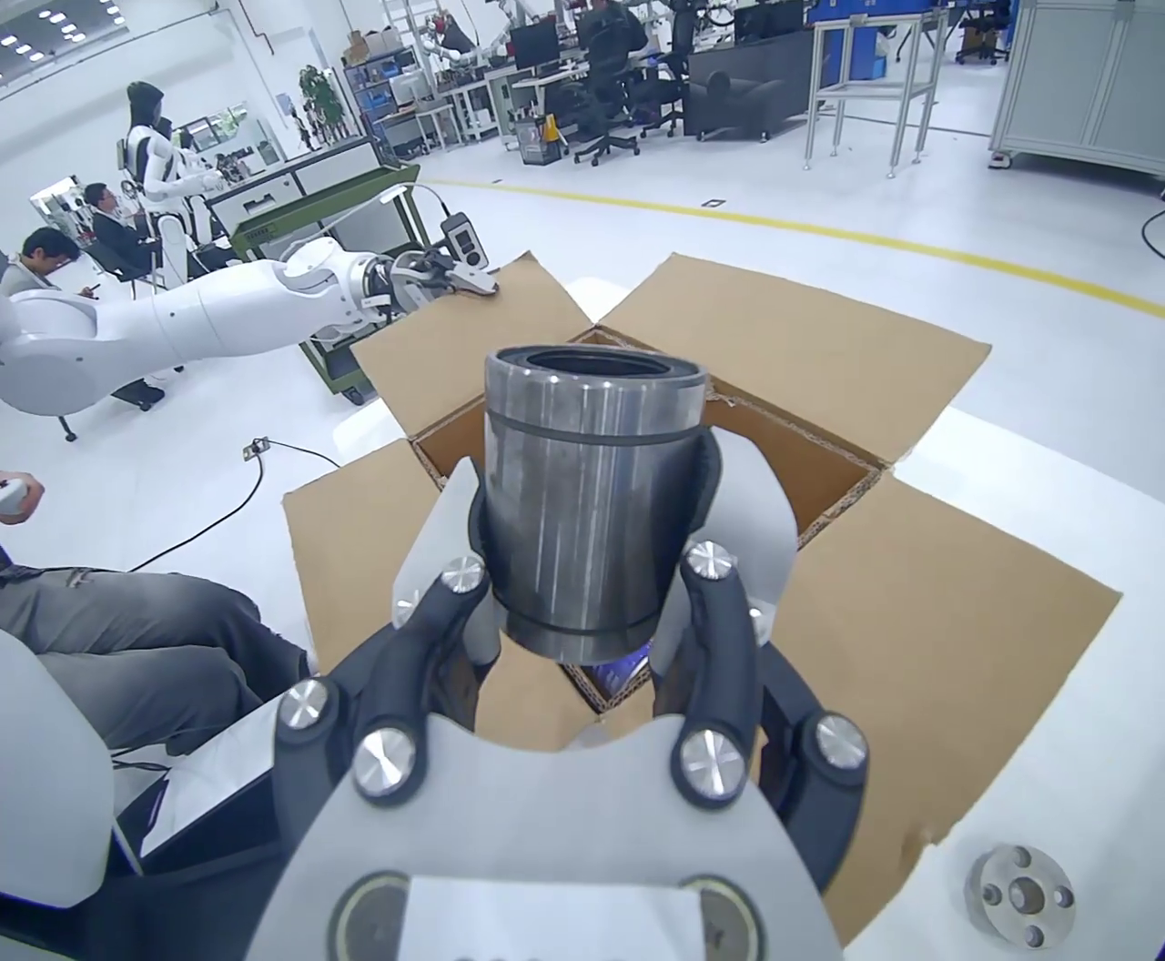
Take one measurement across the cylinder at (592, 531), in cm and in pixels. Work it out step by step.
Physical size ~ 7.8 cm
Opposite edges: (590, 665), (597, 347)
Apparent size = sqrt((597 - 590)**2 + (665 - 347)**2) = 318 px
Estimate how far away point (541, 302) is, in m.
0.501
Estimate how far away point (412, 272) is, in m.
0.485
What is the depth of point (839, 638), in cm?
20.6
